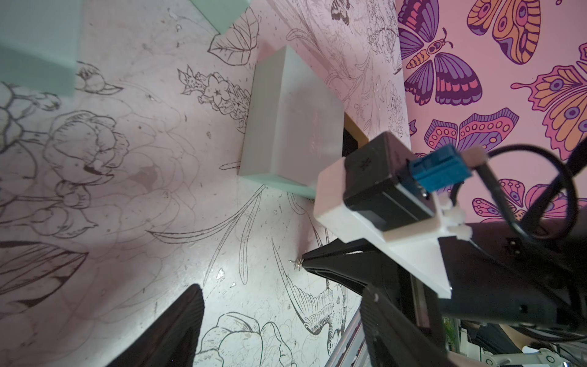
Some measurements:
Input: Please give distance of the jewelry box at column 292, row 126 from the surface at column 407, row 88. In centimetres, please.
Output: 61.1 centimetres.
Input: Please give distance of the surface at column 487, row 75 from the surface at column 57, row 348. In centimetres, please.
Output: 76.4 centimetres.
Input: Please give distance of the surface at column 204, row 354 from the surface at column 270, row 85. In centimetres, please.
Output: 17.5 centimetres.
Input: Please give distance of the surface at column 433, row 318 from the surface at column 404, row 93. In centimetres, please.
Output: 59.2 centimetres.
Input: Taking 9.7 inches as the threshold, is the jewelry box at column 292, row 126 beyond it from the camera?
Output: No.
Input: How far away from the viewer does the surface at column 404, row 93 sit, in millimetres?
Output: 561 millimetres.
